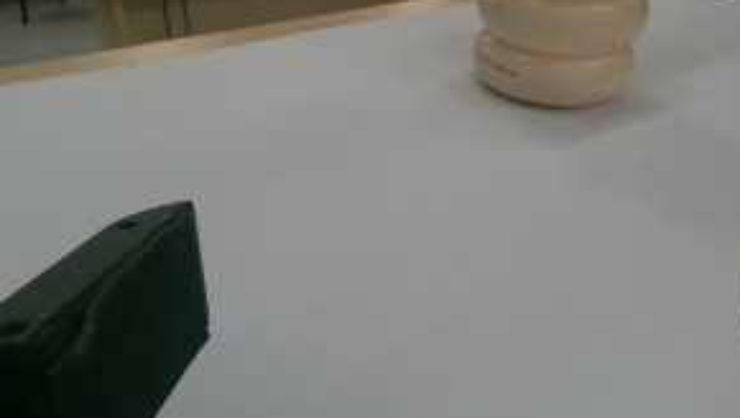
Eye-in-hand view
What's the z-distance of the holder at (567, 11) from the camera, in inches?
11.7 inches
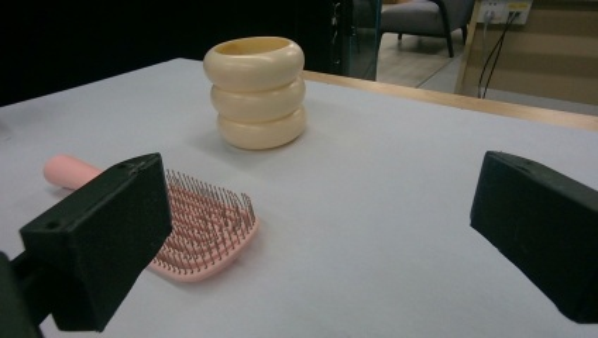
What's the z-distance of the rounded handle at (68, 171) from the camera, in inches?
10.8 inches
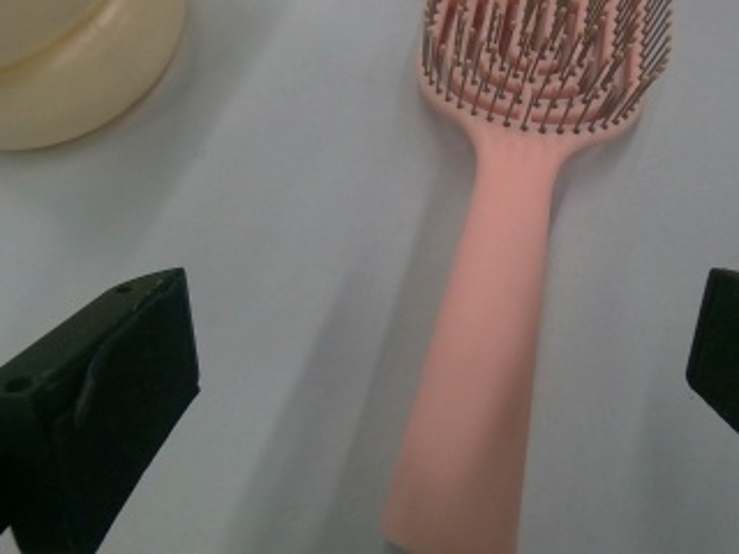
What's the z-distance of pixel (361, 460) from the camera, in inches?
5.3 inches
